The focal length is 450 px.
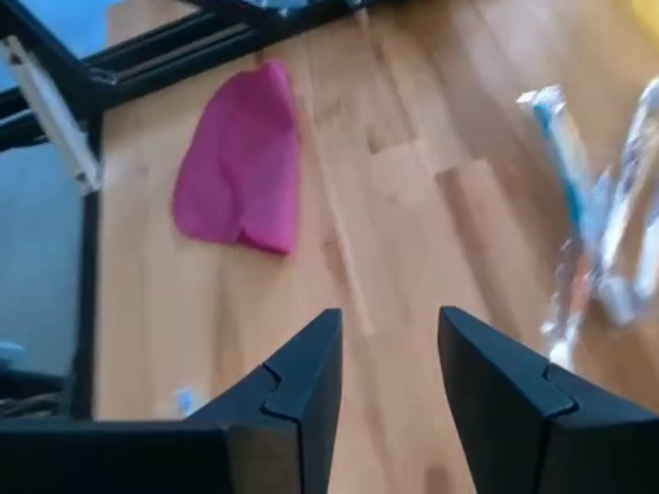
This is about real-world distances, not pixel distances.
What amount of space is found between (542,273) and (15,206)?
1.96 metres

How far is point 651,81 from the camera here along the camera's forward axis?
13.21 inches

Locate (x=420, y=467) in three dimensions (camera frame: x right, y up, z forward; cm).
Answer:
(5.8, -14.0, 27.9)

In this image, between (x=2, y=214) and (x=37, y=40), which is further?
(x=2, y=214)

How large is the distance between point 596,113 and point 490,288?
0.17 meters

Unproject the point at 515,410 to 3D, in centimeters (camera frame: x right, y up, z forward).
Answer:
(2.8, -2.4, 6.5)

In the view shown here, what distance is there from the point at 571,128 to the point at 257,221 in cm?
26.4

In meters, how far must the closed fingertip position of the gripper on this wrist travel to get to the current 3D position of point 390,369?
0.21

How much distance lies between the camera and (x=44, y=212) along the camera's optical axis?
1.68 m

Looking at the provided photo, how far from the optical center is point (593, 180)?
1.032 feet

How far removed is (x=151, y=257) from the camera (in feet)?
1.34

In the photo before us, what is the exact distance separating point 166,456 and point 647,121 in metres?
0.40

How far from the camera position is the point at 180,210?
0.42m

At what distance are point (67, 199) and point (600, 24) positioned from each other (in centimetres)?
53.6

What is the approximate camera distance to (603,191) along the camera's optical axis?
306mm

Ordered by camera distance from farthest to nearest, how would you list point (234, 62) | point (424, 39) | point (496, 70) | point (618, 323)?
point (234, 62) > point (424, 39) > point (496, 70) > point (618, 323)

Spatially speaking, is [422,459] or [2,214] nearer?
[422,459]

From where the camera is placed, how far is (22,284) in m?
1.55

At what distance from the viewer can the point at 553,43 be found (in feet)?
1.24

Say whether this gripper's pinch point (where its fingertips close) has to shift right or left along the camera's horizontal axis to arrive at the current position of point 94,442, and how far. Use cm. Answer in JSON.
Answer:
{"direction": "left", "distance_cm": 3.5}

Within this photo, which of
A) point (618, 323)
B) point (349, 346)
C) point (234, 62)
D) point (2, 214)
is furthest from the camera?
point (2, 214)

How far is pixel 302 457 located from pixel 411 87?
0.39 m

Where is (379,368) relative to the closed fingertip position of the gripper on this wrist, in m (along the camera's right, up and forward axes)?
(0.019, -0.067, 0.203)

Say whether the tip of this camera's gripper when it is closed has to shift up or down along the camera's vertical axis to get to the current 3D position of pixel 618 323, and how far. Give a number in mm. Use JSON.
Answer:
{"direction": "down", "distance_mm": 30}

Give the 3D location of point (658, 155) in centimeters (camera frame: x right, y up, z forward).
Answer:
(24.0, 6.7, 30.9)

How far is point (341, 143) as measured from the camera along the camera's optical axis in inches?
15.72
